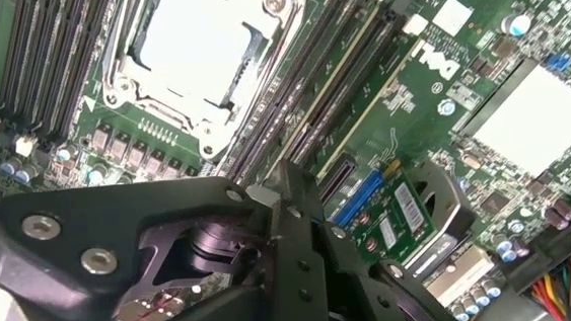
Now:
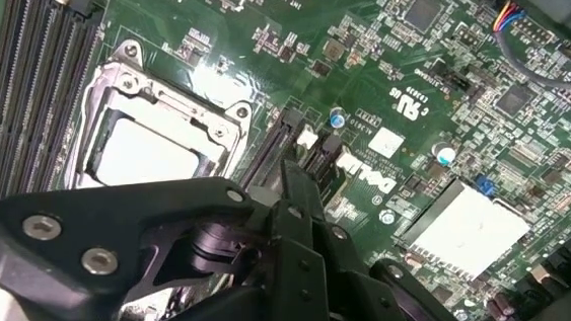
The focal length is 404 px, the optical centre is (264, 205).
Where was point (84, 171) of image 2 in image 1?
[126, 54]
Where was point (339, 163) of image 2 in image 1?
[407, 28]
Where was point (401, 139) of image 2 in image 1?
[469, 12]
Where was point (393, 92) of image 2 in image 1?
out of view
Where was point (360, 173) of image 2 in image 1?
[421, 55]
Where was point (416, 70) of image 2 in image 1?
out of view
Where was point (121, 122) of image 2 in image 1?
out of view
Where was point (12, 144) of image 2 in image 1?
[49, 24]
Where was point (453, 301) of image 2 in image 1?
[509, 209]
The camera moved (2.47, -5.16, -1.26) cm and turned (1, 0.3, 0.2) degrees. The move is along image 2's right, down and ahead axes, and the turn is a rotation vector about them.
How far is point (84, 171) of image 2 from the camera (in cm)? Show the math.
Match in image 1: (126, 54)
Lens distortion: small
Without the rotation = (126, 54) rotated by (-1, -0.3, -0.2) degrees = (124, 62)
Parallax in y = 62 - 171 = -109 px
Pixels from centre = 62 - 205 = -143 px
Depth = (focal length * move down - pixels from centre * move ahead) / parallax = (404 * (-5.16) - (-143) * (-1.26)) / (-109) = (-2084.64 - 180.18) / (-109) = -2264.82 / (-109) = 20.8 cm
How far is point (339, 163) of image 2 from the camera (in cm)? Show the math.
Match in image 1: (407, 28)
Lens distortion: small
Without the rotation = (407, 28) rotated by (-1, -0.3, -0.2) degrees = (403, 36)
Parallax in y = 36 - 163 = -127 px
Pixels from centre = 36 - 205 = -169 px
Depth = (focal length * move down - pixels from centre * move ahead) / parallax = (404 * (-5.16) - (-169) * (-1.26)) / (-127) = (-2084.64 - 212.94) / (-127) = -2297.58 / (-127) = 18.1 cm
